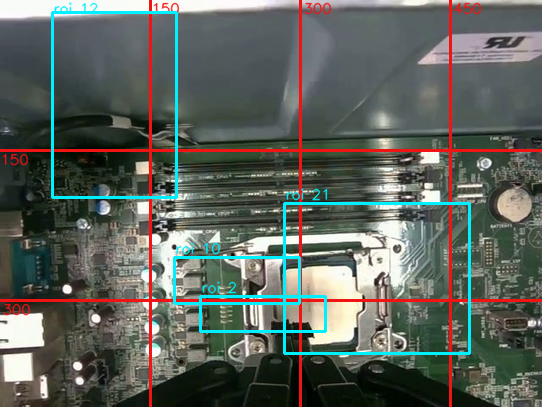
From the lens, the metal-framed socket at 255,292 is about 7.5 in away.
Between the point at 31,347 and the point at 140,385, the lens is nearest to the point at 31,347.
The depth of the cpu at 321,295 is 7.3 in.
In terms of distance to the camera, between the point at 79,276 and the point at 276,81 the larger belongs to the point at 79,276.
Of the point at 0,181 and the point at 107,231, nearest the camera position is the point at 0,181.
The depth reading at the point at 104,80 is 3.9 in.
